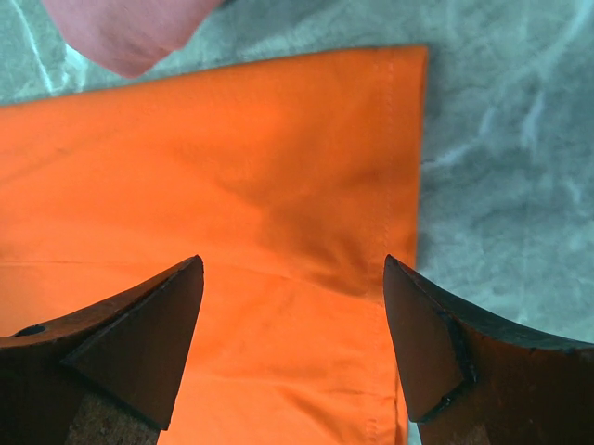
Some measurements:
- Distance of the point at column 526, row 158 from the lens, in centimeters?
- About 14.4 cm.
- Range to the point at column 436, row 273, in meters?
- About 0.177 m.
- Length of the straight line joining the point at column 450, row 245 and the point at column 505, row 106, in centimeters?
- About 6.4 cm.
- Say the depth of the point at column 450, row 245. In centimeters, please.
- About 16.8 cm.
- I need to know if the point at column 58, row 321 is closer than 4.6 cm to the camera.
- No.
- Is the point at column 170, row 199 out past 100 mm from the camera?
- Yes.
